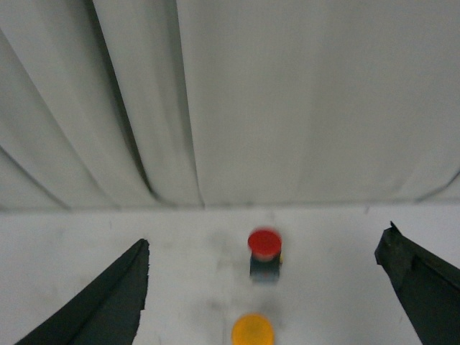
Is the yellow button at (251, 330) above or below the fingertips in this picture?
below
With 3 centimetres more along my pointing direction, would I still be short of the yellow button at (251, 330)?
yes
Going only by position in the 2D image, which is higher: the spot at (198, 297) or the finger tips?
the finger tips
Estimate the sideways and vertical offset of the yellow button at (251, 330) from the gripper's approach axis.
1.1 centimetres right; 17.6 centimetres down
